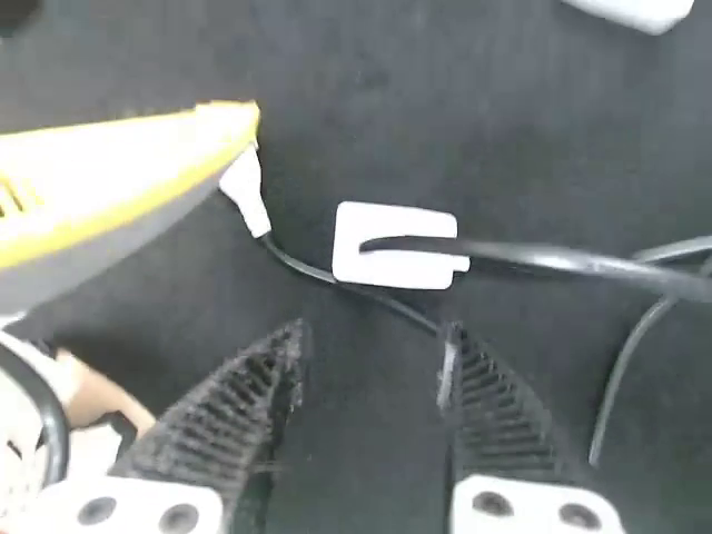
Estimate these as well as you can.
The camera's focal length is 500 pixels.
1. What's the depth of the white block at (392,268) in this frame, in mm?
200 millimetres
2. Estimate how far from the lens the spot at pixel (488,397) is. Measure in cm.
10.3 centimetres
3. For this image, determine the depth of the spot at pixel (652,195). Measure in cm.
21.3 centimetres
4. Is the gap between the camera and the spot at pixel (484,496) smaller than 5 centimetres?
no
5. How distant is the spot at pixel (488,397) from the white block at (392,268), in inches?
4.0 inches
